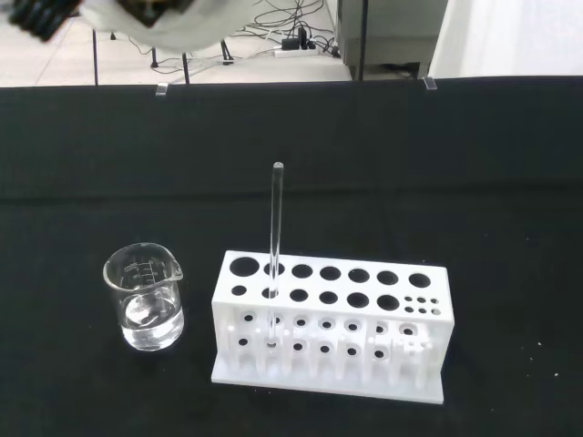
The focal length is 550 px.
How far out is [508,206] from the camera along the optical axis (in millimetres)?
777

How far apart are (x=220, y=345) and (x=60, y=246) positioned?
27.6 centimetres

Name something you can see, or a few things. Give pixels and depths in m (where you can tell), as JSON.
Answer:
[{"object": "white rack", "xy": [332, 323], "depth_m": 0.532}, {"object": "small clear beaker", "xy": [147, 297]}, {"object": "glass rod", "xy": [276, 246]}]

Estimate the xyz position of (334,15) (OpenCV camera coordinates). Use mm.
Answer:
(209, -1060, 2895)

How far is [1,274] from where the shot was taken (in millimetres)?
668

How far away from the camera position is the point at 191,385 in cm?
55.9

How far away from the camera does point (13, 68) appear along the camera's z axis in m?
2.58

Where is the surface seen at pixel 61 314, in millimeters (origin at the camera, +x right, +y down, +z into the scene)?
(-259, 106, 624)

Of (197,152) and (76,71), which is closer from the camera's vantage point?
(197,152)

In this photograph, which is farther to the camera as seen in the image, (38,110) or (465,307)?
(38,110)

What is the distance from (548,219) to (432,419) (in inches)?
14.20

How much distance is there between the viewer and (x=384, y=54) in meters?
2.43

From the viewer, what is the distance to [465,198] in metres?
0.79

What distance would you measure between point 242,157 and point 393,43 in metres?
1.75

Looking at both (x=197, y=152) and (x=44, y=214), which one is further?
(x=197, y=152)

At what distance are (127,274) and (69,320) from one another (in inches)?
3.84

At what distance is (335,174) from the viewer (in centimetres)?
82.7

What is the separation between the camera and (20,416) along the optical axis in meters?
0.53
